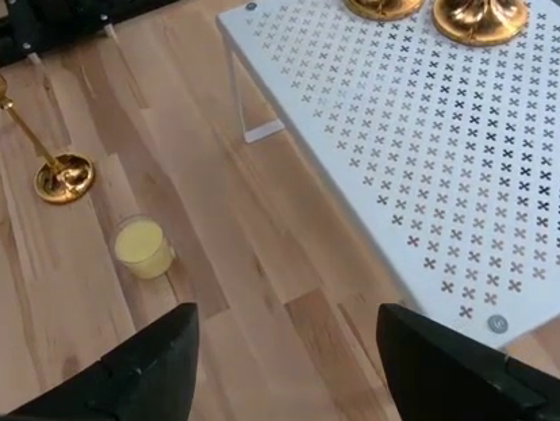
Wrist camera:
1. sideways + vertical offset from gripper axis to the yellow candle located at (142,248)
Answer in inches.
Left 4.4 in / down 3.4 in.
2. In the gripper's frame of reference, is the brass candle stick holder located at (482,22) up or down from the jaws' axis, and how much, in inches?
Up 3.8 in.
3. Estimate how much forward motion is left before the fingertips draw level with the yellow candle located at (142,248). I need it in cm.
27.6 cm.
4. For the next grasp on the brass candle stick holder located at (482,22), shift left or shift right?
Right.
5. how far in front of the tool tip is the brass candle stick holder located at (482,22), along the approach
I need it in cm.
26.0 cm.
